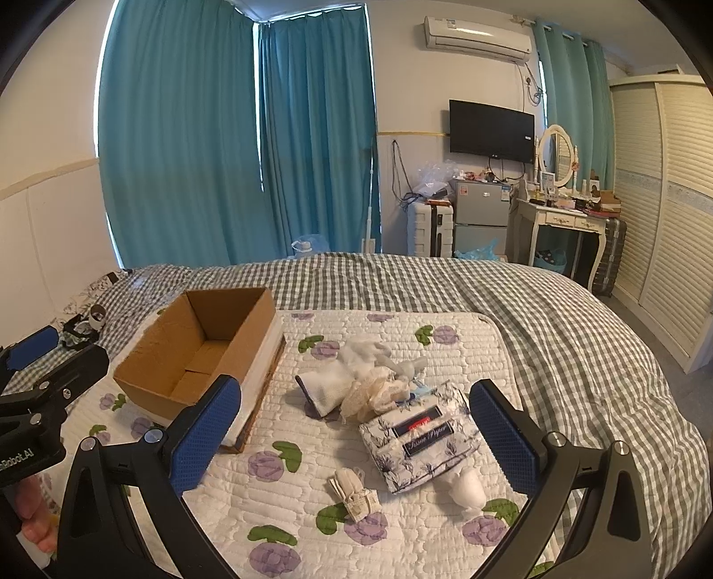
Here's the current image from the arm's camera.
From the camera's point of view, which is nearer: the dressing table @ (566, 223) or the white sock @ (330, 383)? white sock
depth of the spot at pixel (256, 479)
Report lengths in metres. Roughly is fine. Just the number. 0.24
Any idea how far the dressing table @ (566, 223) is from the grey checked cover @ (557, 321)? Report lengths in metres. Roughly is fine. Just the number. 1.69
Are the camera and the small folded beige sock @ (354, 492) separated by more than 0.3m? No
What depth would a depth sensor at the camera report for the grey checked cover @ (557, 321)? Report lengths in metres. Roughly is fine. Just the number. 0.41
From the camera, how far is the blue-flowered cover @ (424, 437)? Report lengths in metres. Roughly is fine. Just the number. 0.24
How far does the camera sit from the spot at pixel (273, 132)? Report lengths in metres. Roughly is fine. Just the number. 1.88
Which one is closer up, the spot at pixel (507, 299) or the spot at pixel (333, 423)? spot at pixel (333, 423)
